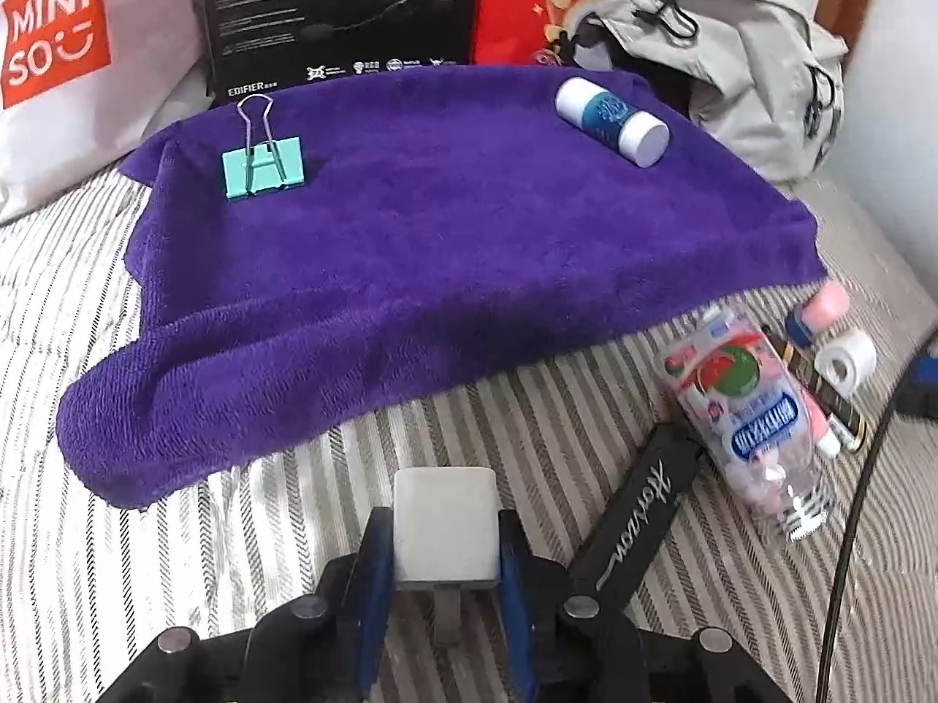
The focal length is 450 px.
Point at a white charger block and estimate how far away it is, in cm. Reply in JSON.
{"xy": [443, 509], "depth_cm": 10.7}
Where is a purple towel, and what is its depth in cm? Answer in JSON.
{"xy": [459, 236], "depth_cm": 18.6}
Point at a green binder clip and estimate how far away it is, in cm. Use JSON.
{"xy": [269, 166], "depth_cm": 19.3}
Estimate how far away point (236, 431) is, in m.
0.11
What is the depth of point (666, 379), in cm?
13.9
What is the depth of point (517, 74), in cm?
24.8
